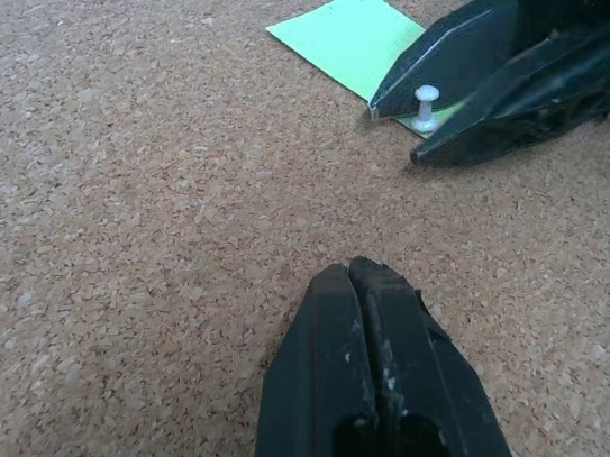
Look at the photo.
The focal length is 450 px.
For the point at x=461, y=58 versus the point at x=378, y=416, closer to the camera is the point at x=378, y=416.
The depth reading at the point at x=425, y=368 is 6.3 centimeters.
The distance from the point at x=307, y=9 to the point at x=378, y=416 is 15.7 centimeters.
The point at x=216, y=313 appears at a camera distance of 9.8 centimeters.
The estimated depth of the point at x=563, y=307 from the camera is 10.8 centimeters.
